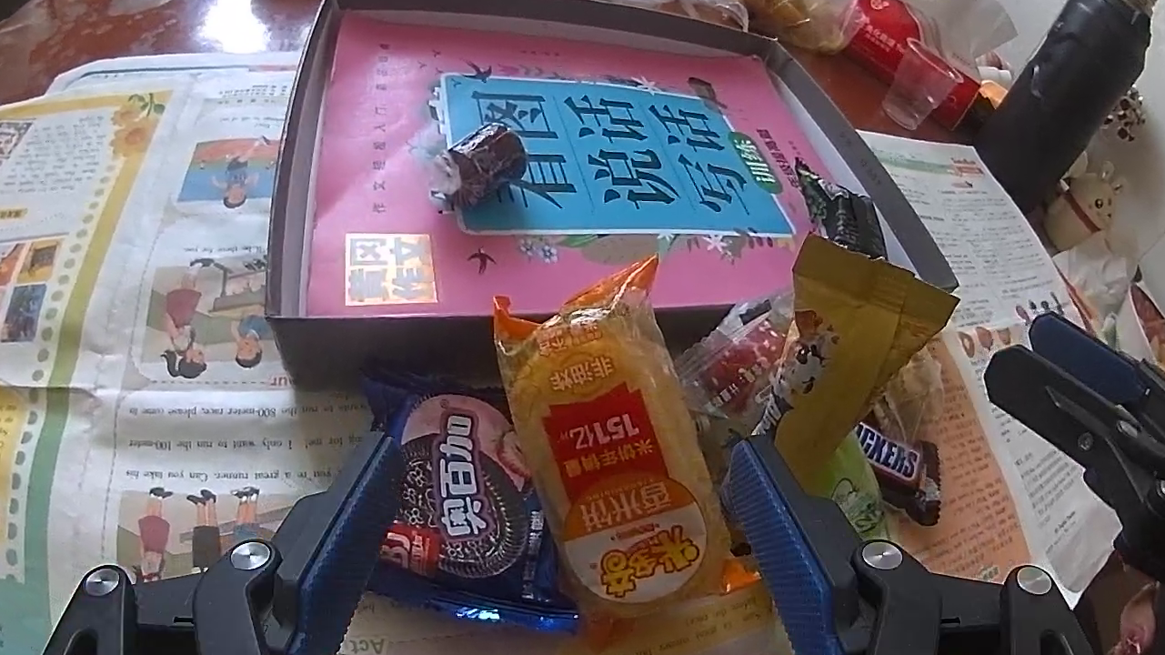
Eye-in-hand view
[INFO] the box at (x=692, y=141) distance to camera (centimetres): 29.4
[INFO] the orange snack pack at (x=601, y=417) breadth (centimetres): 4.4
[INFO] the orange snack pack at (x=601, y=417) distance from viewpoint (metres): 0.135
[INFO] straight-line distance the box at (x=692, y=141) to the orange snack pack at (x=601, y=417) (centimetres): 20.4
